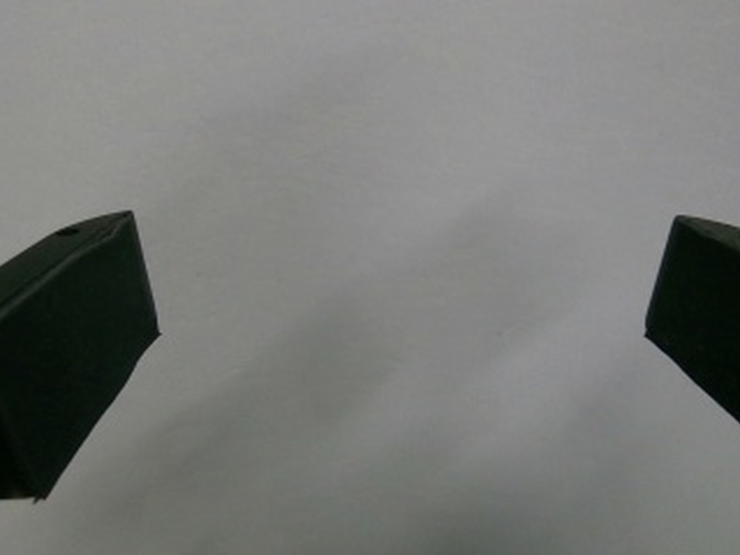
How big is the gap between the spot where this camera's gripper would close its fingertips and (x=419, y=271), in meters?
0.05

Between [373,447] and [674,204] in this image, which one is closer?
[373,447]

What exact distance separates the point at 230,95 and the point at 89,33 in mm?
57

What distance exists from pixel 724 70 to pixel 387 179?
0.14 meters

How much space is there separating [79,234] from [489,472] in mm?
116

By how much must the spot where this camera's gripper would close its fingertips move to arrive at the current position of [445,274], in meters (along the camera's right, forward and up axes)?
(0.018, 0.047, -0.003)

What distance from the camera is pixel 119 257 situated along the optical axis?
7.8 cm

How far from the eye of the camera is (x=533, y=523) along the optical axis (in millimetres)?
134

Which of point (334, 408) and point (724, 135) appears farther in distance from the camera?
point (724, 135)

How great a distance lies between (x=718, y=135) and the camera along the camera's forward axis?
0.17 meters

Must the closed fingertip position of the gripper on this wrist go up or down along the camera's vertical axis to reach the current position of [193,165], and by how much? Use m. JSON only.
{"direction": "up", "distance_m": 0.032}

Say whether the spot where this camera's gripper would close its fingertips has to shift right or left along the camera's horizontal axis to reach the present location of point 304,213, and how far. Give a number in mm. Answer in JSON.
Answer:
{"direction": "left", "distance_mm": 26}

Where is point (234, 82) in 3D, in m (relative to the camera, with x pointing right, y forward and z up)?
(-0.047, 0.173, 0.068)

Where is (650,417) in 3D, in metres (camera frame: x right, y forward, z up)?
(0.082, 0.144, -0.041)

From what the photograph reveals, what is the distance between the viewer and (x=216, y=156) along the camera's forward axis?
0.538 ft

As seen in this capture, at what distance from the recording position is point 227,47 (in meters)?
0.18

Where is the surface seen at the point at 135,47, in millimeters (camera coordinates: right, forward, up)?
(-83, 176, 81)

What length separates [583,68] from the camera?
182mm

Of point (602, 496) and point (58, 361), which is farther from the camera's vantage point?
point (602, 496)

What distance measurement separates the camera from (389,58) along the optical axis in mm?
179

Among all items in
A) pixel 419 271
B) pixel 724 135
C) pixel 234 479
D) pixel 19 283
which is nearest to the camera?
pixel 19 283

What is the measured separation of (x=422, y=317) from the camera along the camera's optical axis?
0.15 meters

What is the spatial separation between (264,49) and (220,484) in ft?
0.47

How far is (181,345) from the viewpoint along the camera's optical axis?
145 mm

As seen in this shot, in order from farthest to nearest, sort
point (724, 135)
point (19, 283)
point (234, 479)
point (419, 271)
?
point (724, 135)
point (419, 271)
point (234, 479)
point (19, 283)

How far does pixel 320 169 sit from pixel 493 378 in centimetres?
8.5

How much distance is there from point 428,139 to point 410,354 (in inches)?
2.88
